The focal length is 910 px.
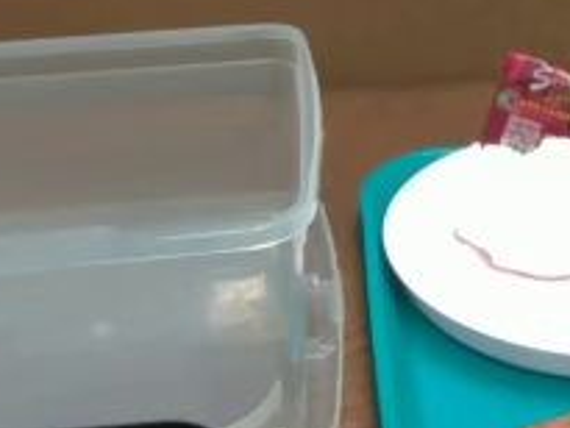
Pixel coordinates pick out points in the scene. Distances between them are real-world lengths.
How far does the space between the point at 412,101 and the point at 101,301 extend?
1.138 ft

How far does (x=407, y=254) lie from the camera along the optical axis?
1.326 feet

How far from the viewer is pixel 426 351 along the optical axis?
366 millimetres

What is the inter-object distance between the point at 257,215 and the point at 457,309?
0.422 ft

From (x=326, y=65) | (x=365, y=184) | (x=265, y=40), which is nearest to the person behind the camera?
(x=265, y=40)

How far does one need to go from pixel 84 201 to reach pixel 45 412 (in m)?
0.175

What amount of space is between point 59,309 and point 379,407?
120 mm

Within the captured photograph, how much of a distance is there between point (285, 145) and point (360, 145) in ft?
0.333

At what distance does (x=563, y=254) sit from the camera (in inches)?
15.87

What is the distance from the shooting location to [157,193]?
0.466 m

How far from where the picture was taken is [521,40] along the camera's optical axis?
596mm

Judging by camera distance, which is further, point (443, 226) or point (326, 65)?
point (326, 65)

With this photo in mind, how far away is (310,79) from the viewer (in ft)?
1.202

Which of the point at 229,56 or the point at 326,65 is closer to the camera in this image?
the point at 229,56

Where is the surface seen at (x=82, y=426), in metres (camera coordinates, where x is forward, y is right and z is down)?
(0.317, -0.067, 0.071)

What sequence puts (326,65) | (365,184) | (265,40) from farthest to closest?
(326,65)
(365,184)
(265,40)

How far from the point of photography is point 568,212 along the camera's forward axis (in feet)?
1.415

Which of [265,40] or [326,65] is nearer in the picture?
[265,40]

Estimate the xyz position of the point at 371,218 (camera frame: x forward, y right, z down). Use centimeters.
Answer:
(44.1, 4.3, 0.2)

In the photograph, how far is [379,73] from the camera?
0.617m

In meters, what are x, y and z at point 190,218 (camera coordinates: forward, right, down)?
(0.467, -0.046, 0.002)

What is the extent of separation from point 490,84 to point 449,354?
0.281 m

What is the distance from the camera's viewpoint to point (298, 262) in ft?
0.919
